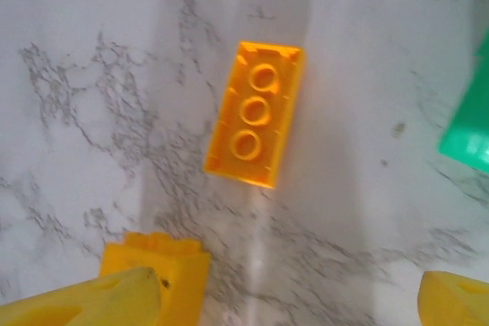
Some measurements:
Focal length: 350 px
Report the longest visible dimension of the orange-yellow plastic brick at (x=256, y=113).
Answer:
6.3 centimetres
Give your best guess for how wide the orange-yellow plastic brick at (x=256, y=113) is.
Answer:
3.2 centimetres
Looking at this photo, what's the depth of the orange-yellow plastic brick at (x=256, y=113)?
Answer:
15.9 centimetres
